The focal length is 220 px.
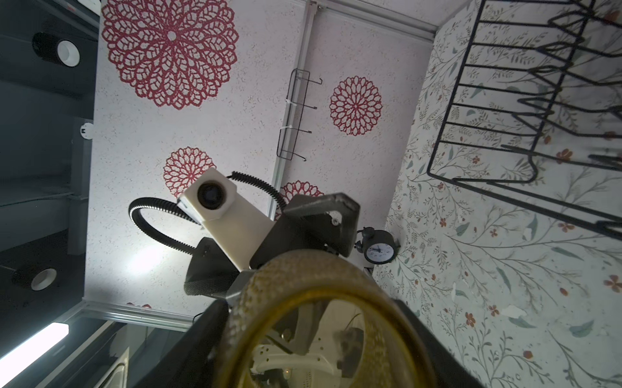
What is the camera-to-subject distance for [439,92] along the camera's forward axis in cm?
54.1

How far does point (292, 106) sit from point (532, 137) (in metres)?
0.541

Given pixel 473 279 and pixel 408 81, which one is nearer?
pixel 473 279

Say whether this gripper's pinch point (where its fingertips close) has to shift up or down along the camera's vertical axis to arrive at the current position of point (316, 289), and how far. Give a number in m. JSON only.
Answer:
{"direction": "up", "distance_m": 0.021}

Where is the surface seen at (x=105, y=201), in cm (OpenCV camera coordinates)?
(-64.6, 3.9, 69.2)

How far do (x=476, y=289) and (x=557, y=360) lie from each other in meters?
0.111

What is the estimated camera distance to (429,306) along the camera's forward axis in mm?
434

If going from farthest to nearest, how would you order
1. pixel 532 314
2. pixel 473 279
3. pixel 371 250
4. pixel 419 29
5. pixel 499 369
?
pixel 419 29
pixel 371 250
pixel 473 279
pixel 499 369
pixel 532 314

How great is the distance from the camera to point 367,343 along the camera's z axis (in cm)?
9.4

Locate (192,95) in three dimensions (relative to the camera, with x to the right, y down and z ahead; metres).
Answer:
(-0.354, -0.265, 0.663)

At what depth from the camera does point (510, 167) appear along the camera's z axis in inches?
12.88

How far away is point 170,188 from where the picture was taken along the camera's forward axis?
2.286ft

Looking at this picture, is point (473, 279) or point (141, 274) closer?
point (473, 279)

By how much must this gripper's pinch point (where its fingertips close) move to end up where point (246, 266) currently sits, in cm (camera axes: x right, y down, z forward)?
(-4.9, 0.9, 8.1)

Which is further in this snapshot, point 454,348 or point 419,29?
point 419,29

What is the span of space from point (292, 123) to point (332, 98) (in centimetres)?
14.9

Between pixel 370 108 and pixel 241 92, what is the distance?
1.341 feet

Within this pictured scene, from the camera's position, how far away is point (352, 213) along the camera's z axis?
135 millimetres

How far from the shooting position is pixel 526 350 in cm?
26.4

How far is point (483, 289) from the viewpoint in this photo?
13.09 inches

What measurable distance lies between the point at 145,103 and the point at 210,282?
2.196ft

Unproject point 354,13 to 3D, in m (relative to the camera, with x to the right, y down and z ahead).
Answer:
(0.135, -0.478, 0.634)

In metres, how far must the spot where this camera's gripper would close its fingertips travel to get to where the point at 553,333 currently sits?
0.329

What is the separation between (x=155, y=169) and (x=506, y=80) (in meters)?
0.884

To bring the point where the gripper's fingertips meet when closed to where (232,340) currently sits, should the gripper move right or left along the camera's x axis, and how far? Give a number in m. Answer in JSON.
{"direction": "left", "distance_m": 0.021}

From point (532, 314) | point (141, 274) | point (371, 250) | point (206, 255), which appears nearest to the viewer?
point (206, 255)

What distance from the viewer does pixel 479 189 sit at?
1.190 ft
